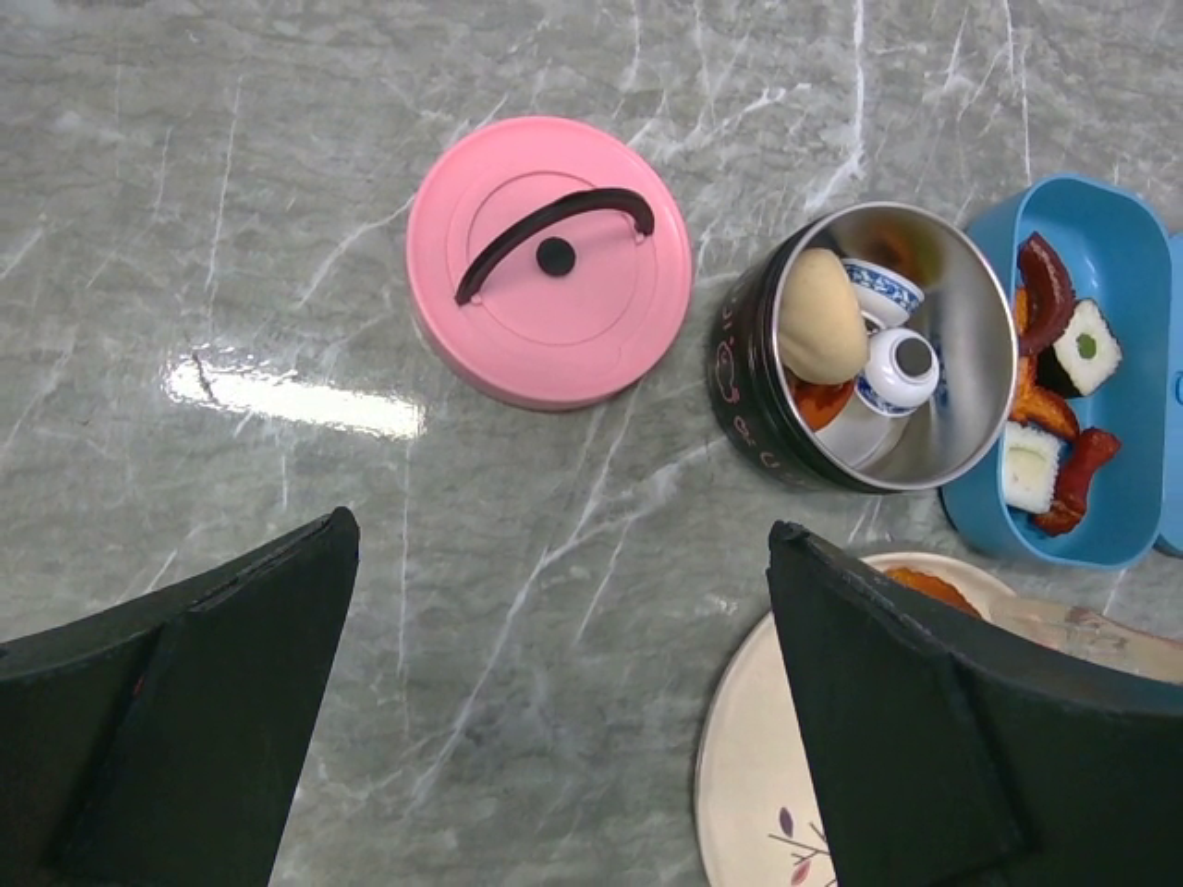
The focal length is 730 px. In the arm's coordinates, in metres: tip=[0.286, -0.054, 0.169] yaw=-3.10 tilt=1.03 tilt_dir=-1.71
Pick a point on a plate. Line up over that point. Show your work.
Plate: at (762, 836)
Going straight down, the gripper lands at: (466, 534)
Gap right in the picture ≈ 0.133 m
Gap up in the picture ≈ -0.131 m
Picture right, in the arm's axes = (cos(yaw), sin(yaw)) = (cos(-3.10), sin(-3.10)) = (-0.999, -0.042)
Picture up, in the arm's axes = (-sin(yaw), cos(yaw)) = (0.042, -0.999)
Move = gap right · picture right + gap up · picture up = 0.133 · (-0.999, -0.042) + (-0.131) · (0.042, -0.999) = (-0.138, 0.125) m
New position = tip + move = (0.286, -0.054) + (-0.138, 0.125) = (0.148, 0.071) m
Length of the move = √((-0.138)² + 0.125²) = 0.186 m
Already lined up (within 0.02 m)? 0.186 ≥ 0.02, so no
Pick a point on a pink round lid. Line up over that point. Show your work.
Pink round lid: at (564, 211)
Going straight down, the gripper lands at: (466, 534)
Gap right in the picture ≈ 0.024 m
Gap up in the picture ≈ 0.116 m
Picture right, in the arm's axes = (cos(yaw), sin(yaw)) = (cos(-3.10), sin(-3.10)) = (-0.999, -0.042)
Picture up, in the arm's axes = (-sin(yaw), cos(yaw)) = (0.042, -0.999)
Move = gap right · picture right + gap up · picture up = 0.024 · (-0.999, -0.042) + 0.116 · (0.042, -0.999) = (-0.019, -0.117) m
New position = tip + move = (0.286, -0.054) + (-0.019, -0.117) = (0.267, -0.171) m
Length of the move = √((-0.019)² + (-0.117)²) = 0.119 m
Already lined up (within 0.02 m)? 0.119 ≥ 0.02, so no
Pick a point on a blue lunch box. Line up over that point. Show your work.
Blue lunch box: at (1111, 241)
Going straight down, the gripper lands at: (466, 534)
Gap right in the picture ≈ 0.331 m
Gap up in the picture ≈ 0.158 m
Picture right, in the arm's axes = (cos(yaw), sin(yaw)) = (cos(-3.10), sin(-3.10)) = (-0.999, -0.042)
Picture up, in the arm's axes = (-sin(yaw), cos(yaw)) = (0.042, -0.999)
Move = gap right · picture right + gap up · picture up = 0.331 · (-0.999, -0.042) + 0.158 · (0.042, -0.999) = (-0.324, -0.172) m
New position = tip + move = (0.286, -0.054) + (-0.324, -0.172) = (-0.038, -0.226) m
Length of the move = √((-0.324)² + (-0.172)²) = 0.367 m
Already lined up (within 0.02 m)? 0.367 ≥ 0.02, so no
